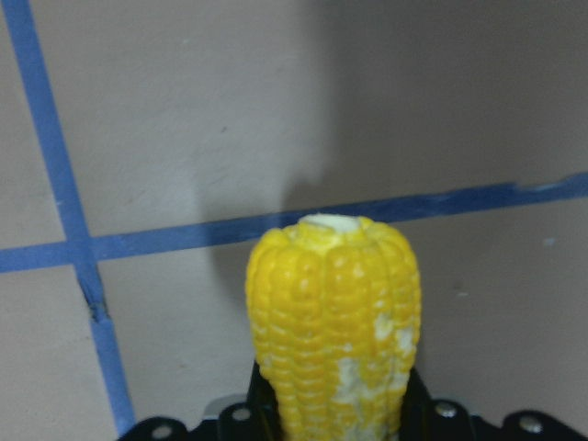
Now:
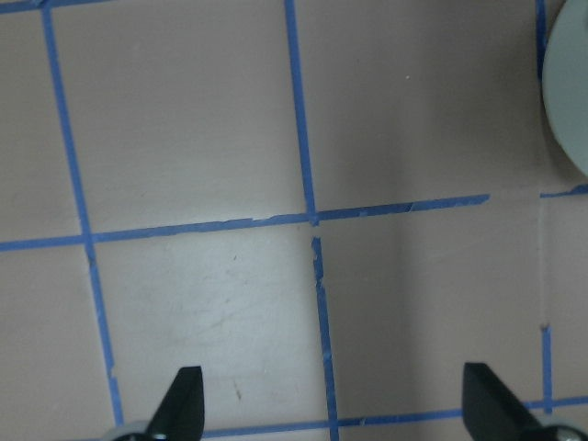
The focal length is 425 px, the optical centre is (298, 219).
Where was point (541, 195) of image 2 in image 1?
out of view
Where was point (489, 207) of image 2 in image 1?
out of view
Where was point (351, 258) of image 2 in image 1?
out of view
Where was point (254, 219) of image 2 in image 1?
hidden
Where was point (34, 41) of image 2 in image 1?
out of view
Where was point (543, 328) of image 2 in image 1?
out of view
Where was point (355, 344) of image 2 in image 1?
out of view
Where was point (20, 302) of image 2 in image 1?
out of view
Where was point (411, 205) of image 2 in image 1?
out of view
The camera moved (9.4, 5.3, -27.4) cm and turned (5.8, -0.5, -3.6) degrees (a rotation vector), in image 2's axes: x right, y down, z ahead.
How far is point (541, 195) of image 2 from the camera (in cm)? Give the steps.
In image 1: out of view, so can't triangulate
Depth ≈ 46.8 cm
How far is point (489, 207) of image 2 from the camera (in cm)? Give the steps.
In image 1: out of view, so can't triangulate
Depth ≈ 47.1 cm
